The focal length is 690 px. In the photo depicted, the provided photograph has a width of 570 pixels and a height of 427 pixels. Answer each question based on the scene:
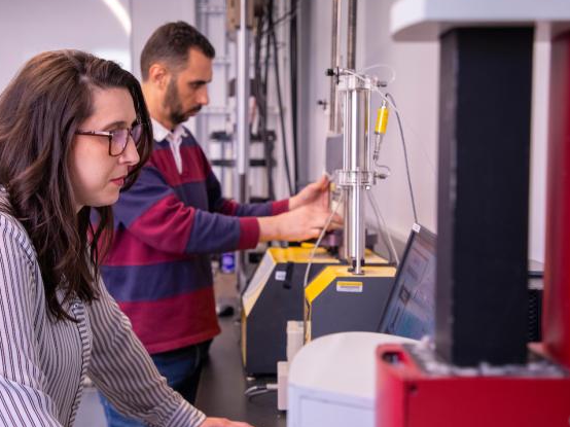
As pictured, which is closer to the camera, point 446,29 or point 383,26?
point 446,29

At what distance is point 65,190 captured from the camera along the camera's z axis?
42.5 inches

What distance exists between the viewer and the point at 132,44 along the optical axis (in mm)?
4690

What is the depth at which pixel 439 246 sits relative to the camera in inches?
22.7

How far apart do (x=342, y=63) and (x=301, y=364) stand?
149cm

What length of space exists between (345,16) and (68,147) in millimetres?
1167

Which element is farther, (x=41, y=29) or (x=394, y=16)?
(x=41, y=29)

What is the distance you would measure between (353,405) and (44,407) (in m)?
0.49

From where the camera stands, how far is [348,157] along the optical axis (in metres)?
1.36

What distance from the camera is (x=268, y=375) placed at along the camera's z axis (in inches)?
65.2

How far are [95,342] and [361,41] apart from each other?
59.7 inches

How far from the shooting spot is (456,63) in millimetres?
534

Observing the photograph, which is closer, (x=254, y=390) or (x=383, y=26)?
(x=254, y=390)

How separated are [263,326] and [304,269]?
164mm

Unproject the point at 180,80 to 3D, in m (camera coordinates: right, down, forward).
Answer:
(-0.31, -0.40, 2.07)

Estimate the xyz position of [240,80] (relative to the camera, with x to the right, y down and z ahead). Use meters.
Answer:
(-0.18, -0.53, 2.78)

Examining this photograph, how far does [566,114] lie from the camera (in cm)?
59

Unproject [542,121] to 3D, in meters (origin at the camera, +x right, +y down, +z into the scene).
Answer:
(0.44, -0.16, 1.18)

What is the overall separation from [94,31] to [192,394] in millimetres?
3377

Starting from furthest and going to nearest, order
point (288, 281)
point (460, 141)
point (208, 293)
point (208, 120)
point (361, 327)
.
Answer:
1. point (208, 120)
2. point (208, 293)
3. point (288, 281)
4. point (361, 327)
5. point (460, 141)

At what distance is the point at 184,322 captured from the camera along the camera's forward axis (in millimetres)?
1959

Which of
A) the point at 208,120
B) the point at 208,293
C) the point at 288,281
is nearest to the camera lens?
the point at 288,281

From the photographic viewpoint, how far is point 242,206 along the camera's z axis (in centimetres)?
238
